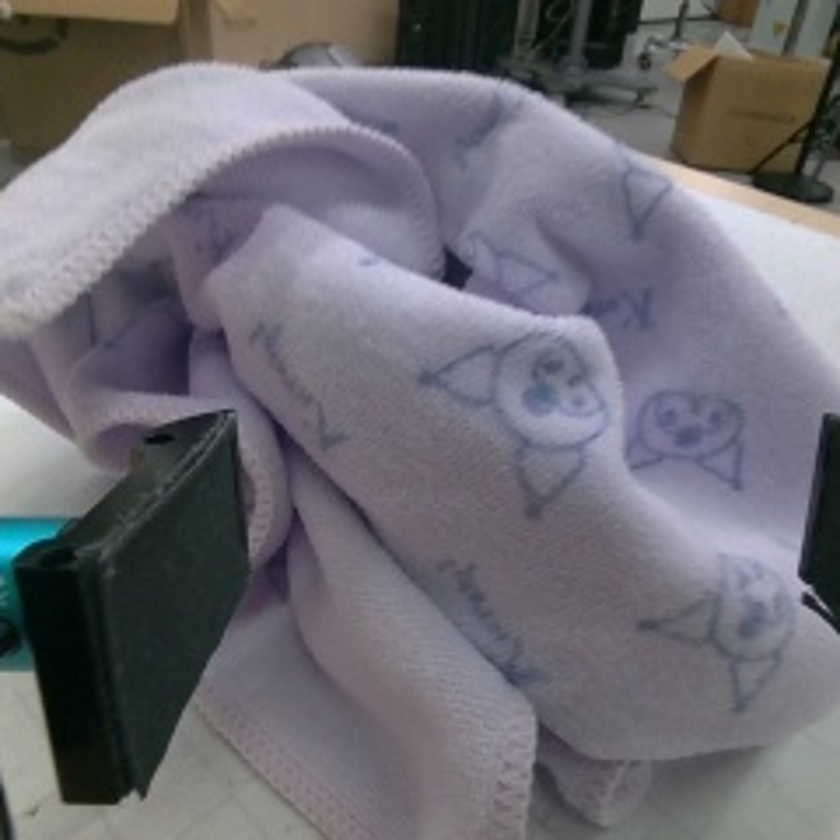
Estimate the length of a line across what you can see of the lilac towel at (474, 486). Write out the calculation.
True span ≈ 17.9 cm
Edges: (138, 80), (696, 754)
Span in the image = √((696 - 138)² + (754 - 80)²) = 875 px
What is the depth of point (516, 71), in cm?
328.8
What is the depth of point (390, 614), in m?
0.139
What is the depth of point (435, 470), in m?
0.131
